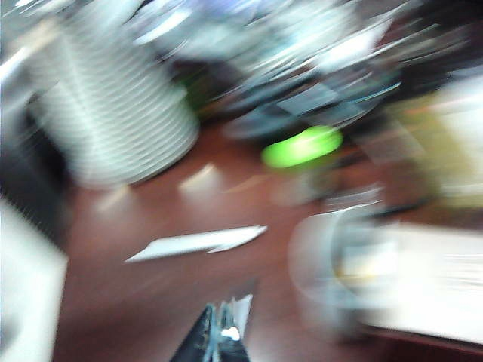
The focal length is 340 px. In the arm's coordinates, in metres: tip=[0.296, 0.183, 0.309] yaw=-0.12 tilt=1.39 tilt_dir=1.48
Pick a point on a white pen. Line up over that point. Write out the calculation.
White pen: at (197, 241)
Where the gripper would land: below the image
Gap right in the image ≈ -0.099 m
Gap up in the image ≈ 0.224 m
Image right, in the arm's axes = (cos(yaw), sin(yaw)) = (cos(-0.12), sin(-0.12)) = (0.993, -0.120)
Image up, in the arm's axes = (-sin(yaw), cos(yaw)) = (0.120, 0.993)
Move = gap right × image right + gap up × image up = -0.099 × (0.993, -0.120) + 0.224 × (0.120, 0.993) = (-0.071, 0.234) m
Goal = tip + move = (0.296, 0.183) + (-0.071, 0.234) = (0.225, 0.417) m
Distance to move = √((-0.071)² + 0.234²) = 0.245 m
Lined up already (within 0.02 m)? 0.245 ≥ 0.02, so no
